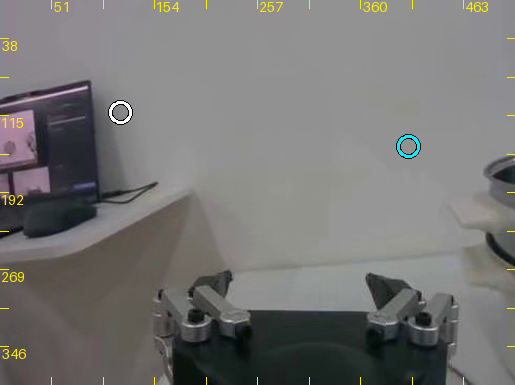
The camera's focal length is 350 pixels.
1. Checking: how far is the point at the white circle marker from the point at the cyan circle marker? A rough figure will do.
589 mm
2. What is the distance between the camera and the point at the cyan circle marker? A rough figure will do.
617 mm
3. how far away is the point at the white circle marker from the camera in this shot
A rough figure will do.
756 mm
